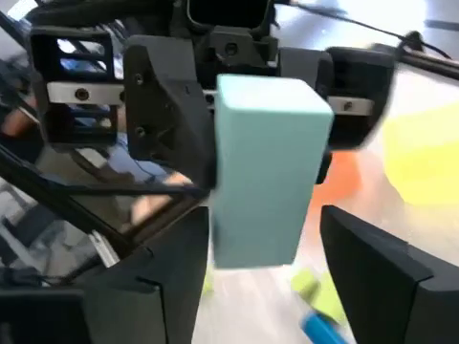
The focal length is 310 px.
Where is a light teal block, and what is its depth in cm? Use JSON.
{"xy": [273, 115], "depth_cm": 8.7}
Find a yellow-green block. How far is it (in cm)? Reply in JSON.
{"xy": [326, 304], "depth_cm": 37.7}
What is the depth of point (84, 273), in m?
0.75
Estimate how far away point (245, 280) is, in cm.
50.2
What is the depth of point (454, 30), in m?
1.98
